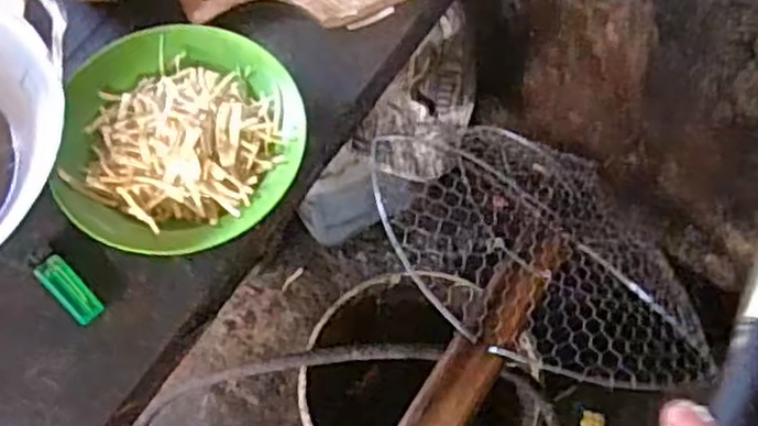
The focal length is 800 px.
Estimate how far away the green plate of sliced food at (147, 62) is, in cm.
67.5
